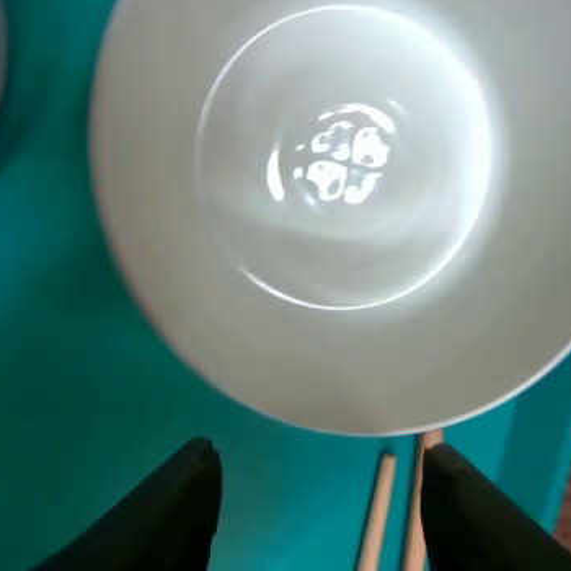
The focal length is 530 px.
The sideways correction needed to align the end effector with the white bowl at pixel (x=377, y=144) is 1.5 centimetres right.
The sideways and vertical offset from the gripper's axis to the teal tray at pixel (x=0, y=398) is 9.0 centimetres left and 2.3 centimetres down.
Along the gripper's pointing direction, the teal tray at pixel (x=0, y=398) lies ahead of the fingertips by 4.7 centimetres.
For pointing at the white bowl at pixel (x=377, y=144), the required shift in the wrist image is up.
